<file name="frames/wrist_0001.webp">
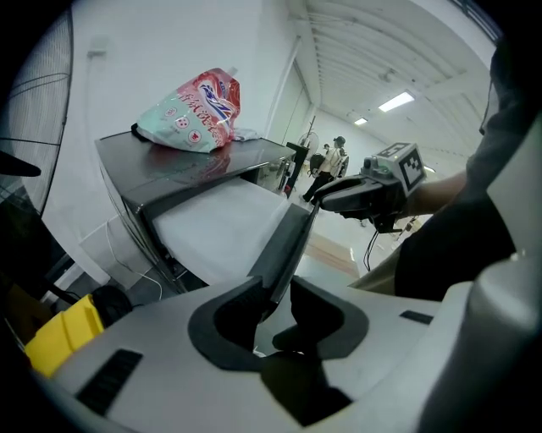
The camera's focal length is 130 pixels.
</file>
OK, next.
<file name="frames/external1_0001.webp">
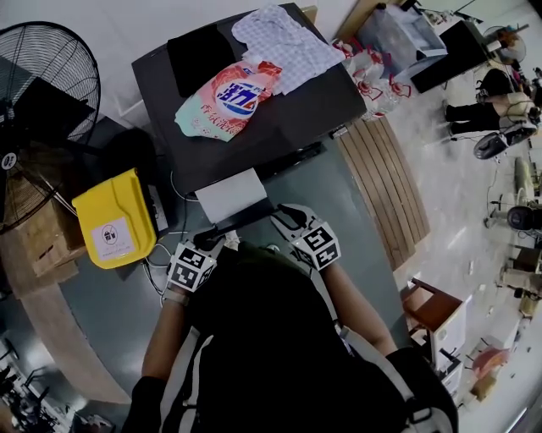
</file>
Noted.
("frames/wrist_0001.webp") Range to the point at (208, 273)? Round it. 0.12 m
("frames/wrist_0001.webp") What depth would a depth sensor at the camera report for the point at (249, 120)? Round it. 1.27 m
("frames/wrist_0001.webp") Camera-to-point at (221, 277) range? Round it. 0.12 m
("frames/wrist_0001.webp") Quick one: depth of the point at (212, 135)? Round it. 0.21 m
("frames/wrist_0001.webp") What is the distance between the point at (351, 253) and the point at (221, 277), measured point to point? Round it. 2.07 m
